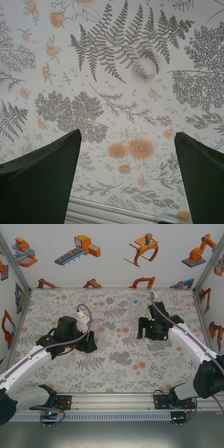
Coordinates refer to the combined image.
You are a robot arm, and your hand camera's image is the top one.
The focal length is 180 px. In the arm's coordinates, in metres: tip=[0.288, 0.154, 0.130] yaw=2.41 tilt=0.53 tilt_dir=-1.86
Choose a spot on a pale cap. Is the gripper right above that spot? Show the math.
Pale cap: at (143, 70)
Spot straight below the gripper: (149, 93)
Offset right in the picture ≈ -0.010 m
Offset up in the picture ≈ 0.032 m
Picture right, in the arm's axes = (cos(yaw), sin(yaw)) = (cos(2.41), sin(2.41)) = (-0.744, 0.668)
Picture up, in the arm's axes = (-sin(yaw), cos(yaw)) = (-0.668, -0.744)
Move = offset right × picture right + offset up × picture up = -0.010 × (-0.744, 0.668) + 0.032 × (-0.668, -0.744) = (-0.014, -0.030) m
New position = tip + move = (0.288, 0.154) + (-0.014, -0.030) = (0.274, 0.124) m
Length of the move = √((-0.014)² + (-0.030)²) = 0.033 m
Lined up (within 0.02 m)? 0.033 ≥ 0.02, so no
